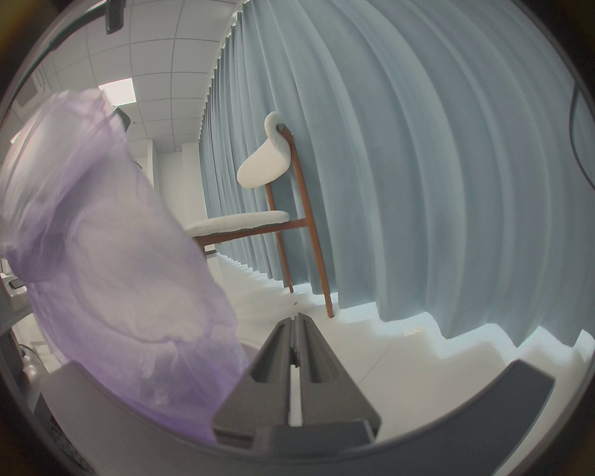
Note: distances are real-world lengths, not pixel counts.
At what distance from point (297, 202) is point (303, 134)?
303 mm

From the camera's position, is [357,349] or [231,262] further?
[231,262]

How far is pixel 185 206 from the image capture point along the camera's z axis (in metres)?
3.199

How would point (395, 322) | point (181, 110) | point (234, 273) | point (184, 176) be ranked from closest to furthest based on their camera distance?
point (395, 322)
point (234, 273)
point (181, 110)
point (184, 176)

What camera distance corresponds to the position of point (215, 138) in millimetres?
1576

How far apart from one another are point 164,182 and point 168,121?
55.95 inches

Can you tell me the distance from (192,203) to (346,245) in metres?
3.728

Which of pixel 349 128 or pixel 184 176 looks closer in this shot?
pixel 349 128

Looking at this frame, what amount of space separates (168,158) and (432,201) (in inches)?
183.54

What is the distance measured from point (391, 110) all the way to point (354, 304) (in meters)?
0.663

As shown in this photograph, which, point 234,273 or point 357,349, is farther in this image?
point 234,273

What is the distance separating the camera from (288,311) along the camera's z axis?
71.4 centimetres

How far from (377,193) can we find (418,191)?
120mm

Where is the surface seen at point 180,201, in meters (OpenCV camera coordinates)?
(-2.667, -0.871, 3.144)

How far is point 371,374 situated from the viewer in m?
0.309

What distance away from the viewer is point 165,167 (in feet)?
9.580

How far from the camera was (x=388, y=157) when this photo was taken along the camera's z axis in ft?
1.184

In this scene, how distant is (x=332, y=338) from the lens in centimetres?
49.0

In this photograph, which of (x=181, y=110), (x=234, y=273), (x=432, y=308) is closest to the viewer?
(x=432, y=308)

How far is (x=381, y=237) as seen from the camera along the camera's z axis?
400 millimetres

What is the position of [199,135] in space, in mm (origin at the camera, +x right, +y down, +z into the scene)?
(-2180, -2326, 2858)

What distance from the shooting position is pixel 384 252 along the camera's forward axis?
40.4 centimetres

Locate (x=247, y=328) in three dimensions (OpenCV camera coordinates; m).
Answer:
(-0.212, 0.381, 0.621)
